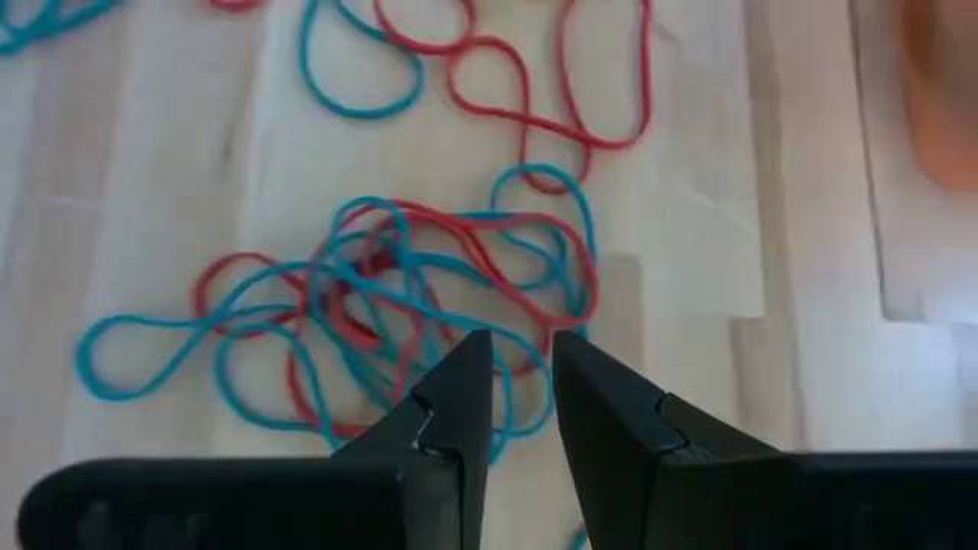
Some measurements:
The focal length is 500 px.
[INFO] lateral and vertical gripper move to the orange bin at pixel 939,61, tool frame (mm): right: 152 and up: 64
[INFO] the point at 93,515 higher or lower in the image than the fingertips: lower
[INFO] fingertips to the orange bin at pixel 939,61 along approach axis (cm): 9.7
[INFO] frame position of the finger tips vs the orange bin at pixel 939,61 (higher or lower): lower
